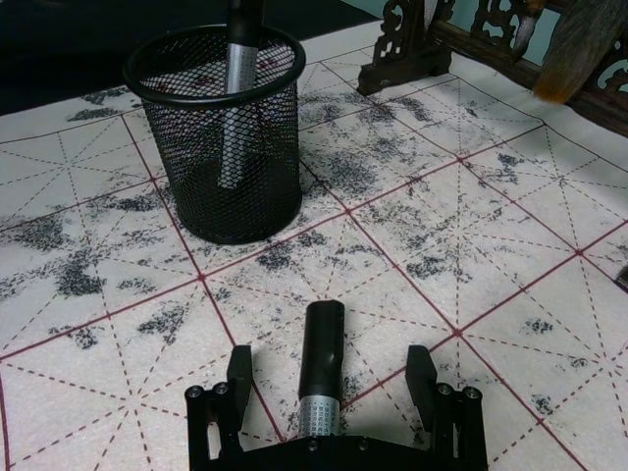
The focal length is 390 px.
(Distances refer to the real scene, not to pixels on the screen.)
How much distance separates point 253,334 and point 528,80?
0.25 m

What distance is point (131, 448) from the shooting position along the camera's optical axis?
16.2 centimetres

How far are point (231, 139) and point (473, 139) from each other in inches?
8.44

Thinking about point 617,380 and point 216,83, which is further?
point 216,83

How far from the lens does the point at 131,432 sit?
16.6 cm

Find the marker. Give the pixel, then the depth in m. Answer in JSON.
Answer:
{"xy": [323, 377], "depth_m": 0.167}

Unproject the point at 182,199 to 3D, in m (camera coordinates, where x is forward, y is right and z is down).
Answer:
(0.221, -0.074, -0.021)

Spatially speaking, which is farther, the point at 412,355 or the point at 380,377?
the point at 380,377

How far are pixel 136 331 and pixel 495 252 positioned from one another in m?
0.21

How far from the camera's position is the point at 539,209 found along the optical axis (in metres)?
0.26

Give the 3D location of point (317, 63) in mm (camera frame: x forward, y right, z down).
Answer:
(404, 6, -181)

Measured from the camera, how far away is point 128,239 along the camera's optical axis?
0.24 m

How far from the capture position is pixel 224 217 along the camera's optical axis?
22.1cm

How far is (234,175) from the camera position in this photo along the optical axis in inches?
7.87

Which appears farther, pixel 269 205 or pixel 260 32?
pixel 269 205

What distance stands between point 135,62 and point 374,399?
0.20 m

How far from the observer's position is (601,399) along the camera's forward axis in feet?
0.58

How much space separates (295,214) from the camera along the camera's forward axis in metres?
0.26
